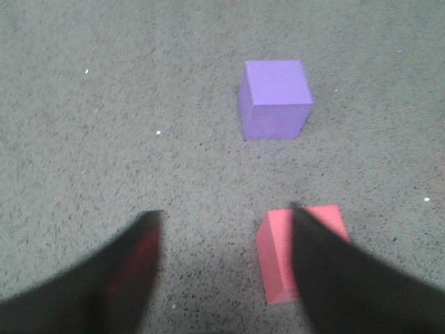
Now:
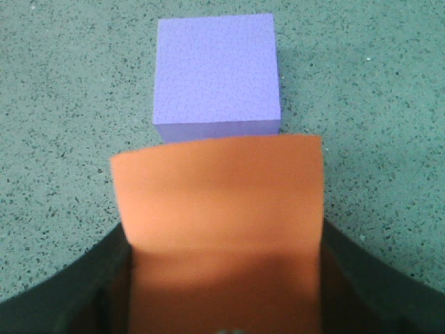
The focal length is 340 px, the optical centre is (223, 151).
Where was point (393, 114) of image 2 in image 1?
[353, 116]
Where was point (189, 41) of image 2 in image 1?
[261, 71]
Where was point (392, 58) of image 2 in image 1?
[348, 90]
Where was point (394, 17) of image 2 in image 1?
[345, 72]
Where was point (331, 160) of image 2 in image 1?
[326, 137]
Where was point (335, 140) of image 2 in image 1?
[327, 128]
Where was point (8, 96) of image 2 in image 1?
[134, 106]
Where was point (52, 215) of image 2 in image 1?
[177, 167]
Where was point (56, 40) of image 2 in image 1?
[158, 77]
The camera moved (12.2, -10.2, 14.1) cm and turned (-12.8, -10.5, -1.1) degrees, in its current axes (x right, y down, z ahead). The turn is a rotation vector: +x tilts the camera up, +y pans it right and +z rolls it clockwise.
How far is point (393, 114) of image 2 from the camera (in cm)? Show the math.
Match in image 1: (353, 116)
Lens distortion: small
Corrected for the turn = (353, 116) rotated by (12.8, 10.5, 1.1) degrees = (442, 32)
Disparity in y = 32 - 114 = -82 px
Pixels from centre = 32 - 151 = -119 px
Depth = (focal length * move down - pixels from centre * move ahead) / disparity = (340 * (-10.2) - (-119) * 14.1) / (-82) = (-3468 - (-1677.9)) / (-82) = -1790.1 / (-82) = 21.8 cm
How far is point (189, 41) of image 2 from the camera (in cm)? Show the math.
Match in image 1: (261, 71)
Lens distortion: small
Corrected for the turn = (261, 71) rotated by (12.8, 10.5, 1.1) degrees = (335, -19)
Disparity in x = 335 - 189 = 146 px
Pixels from centre = 335 - 223 = 112 px
Depth = (focal length * move right - pixels from centre * move ahead) / disparity = (340 * 12.2 - 112 * 14.1) / 146 = (4148 - 1579.2) / 146 = 2568.8 / 146 = 17.6 cm
